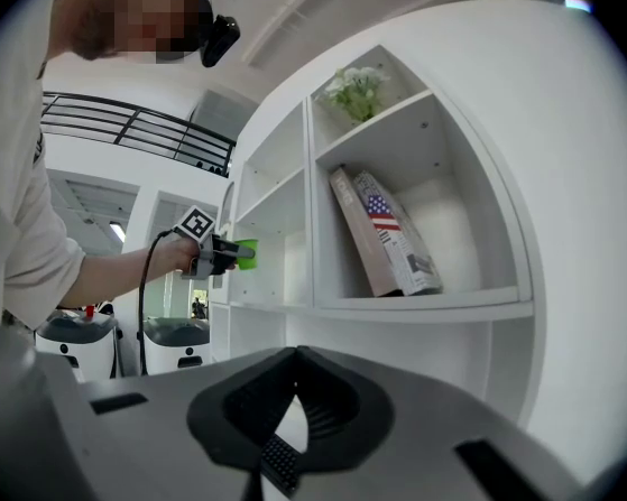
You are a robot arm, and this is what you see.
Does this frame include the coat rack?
No.
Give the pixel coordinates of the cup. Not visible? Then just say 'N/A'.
(x=251, y=261)
